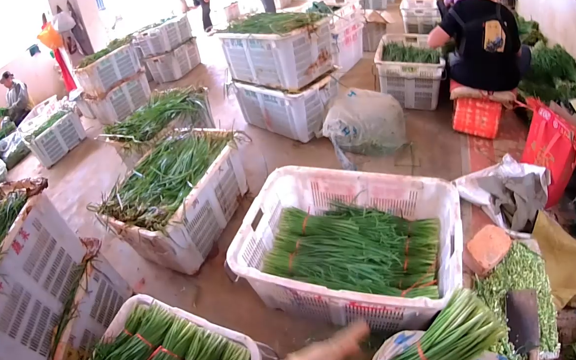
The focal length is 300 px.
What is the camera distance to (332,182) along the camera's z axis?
112.7cm

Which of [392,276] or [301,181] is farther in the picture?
[301,181]

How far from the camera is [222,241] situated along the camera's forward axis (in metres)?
1.39

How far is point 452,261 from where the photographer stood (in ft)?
2.51

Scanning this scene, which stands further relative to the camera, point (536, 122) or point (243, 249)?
point (536, 122)

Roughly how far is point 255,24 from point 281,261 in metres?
1.29

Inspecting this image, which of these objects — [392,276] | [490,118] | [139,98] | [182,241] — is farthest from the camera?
[139,98]

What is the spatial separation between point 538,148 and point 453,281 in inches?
37.04

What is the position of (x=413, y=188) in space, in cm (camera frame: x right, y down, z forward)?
(45.2, 3.8, 103.0)

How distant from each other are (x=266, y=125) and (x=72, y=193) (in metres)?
1.62

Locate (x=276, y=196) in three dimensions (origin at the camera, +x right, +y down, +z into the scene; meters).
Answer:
(-0.044, 0.063, 1.167)

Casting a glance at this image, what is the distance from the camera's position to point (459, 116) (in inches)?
64.94

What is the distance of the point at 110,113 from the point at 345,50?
2.43 m

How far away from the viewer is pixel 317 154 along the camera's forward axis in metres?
1.75

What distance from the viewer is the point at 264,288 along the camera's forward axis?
2.975ft

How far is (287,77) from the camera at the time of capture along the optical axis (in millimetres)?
1584

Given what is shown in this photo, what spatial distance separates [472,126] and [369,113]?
701mm

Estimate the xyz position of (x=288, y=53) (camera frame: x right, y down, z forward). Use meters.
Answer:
(0.003, -0.656, 1.484)

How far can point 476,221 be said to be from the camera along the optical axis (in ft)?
4.05

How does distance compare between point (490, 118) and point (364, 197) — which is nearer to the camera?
point (364, 197)

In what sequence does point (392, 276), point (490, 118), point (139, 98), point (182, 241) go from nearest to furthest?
point (392, 276)
point (182, 241)
point (490, 118)
point (139, 98)

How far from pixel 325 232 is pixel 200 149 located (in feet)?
2.27

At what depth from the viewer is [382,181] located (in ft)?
3.45
